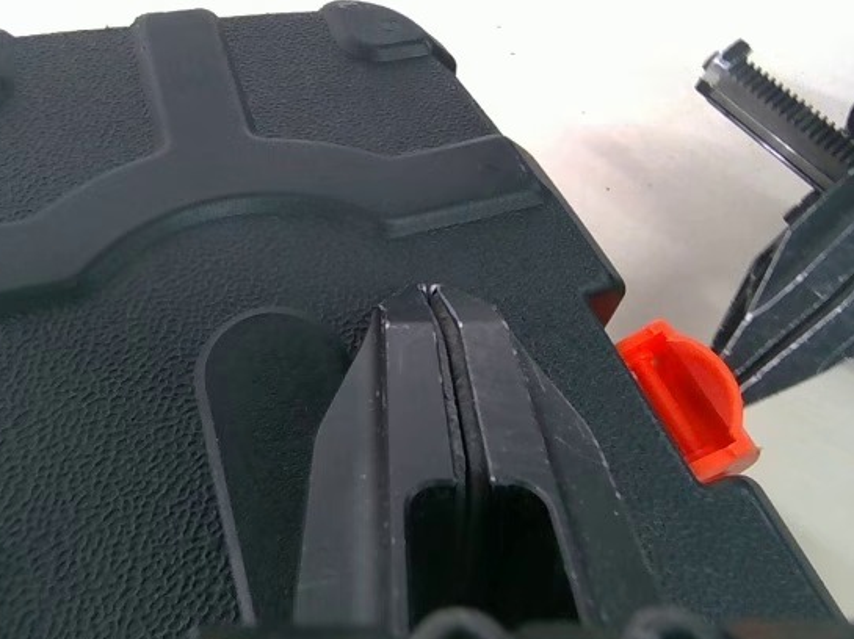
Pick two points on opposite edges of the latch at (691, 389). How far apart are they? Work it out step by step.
True span ≈ 3.1 cm
Edges: (651, 323), (741, 472)
Span in pixels = √((741 - 651)² + (472 - 323)²) = 174 px
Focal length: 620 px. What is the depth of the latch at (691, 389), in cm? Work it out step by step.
Depth = focal length × true span / span in pixels = 620 × 3.1 / 174 = 11.0 cm
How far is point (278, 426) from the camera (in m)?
0.087
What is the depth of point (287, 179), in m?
0.115
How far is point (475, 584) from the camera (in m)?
0.062
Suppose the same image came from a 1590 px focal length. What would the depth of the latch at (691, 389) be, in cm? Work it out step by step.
Depth = focal length × true span / span in pixels = 1590 × 3.1 / 174 = 28.3 cm
